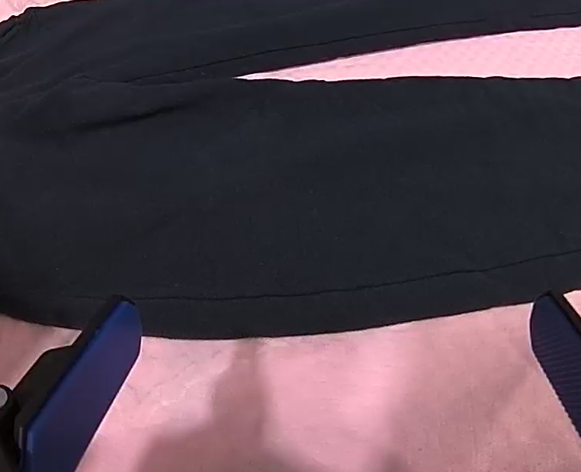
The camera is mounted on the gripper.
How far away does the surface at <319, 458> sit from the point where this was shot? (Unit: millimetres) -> 137
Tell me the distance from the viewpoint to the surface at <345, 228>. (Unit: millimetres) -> 189
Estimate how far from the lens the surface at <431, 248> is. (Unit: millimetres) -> 177
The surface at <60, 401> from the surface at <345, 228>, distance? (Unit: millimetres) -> 134
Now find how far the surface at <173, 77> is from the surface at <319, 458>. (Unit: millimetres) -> 236
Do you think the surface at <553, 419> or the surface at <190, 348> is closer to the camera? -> surface at <553, 419>
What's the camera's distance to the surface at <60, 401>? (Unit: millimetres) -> 78
